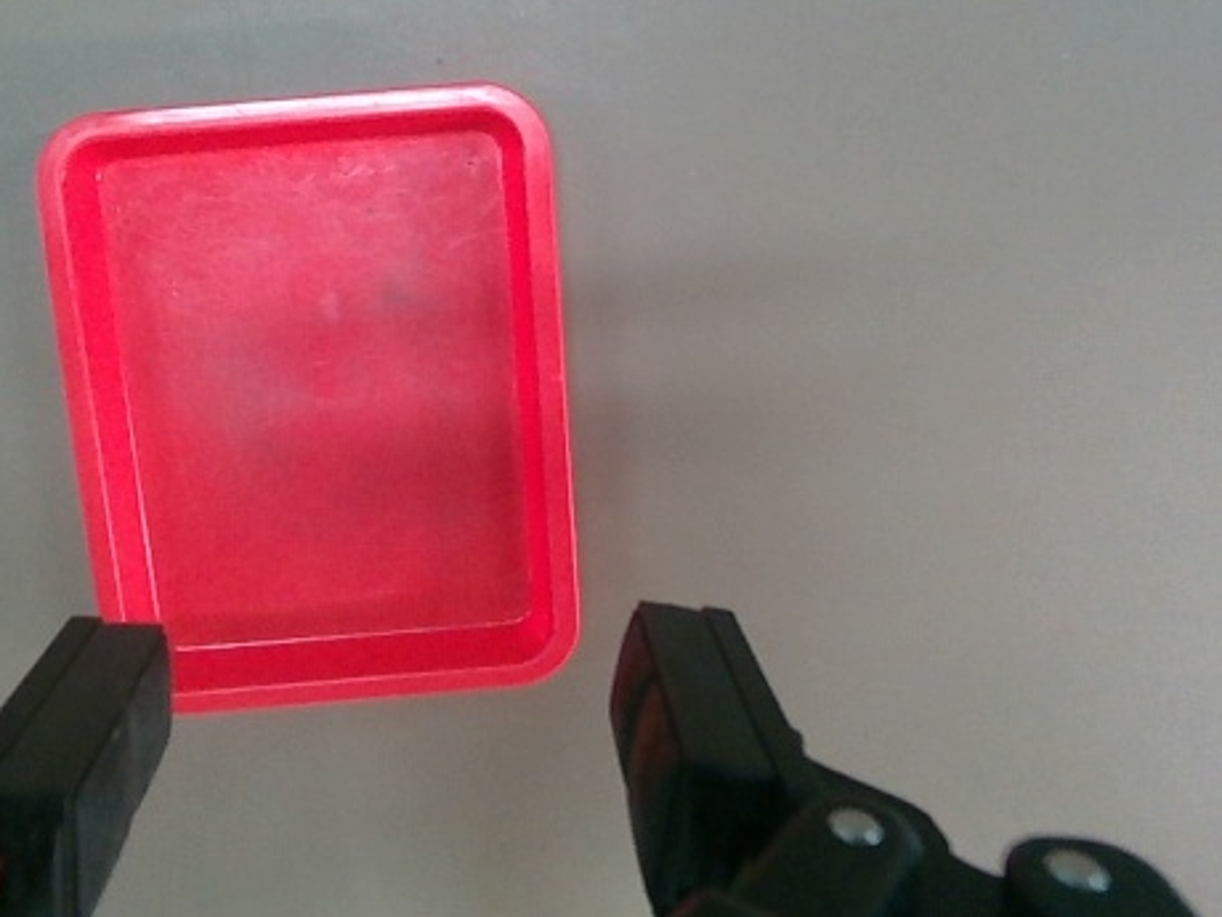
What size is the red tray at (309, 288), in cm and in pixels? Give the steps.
Real size ≈ 33.1 cm
Edge pixels: (288, 101), (335, 697)
Apparent size = √((335 - 288)² + (697 - 101)²) = 598 px
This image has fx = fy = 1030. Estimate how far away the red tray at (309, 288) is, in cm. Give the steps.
Depth = focal length × real size / apparent size = 1030 × 33.1 / 598 = 57.0 cm
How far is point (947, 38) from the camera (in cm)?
55.1
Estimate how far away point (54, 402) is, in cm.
57.6
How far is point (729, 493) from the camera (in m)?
0.594
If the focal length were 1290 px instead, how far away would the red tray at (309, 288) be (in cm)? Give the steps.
Depth = focal length × real size / apparent size = 1290 × 33.1 / 598 = 71.4 cm
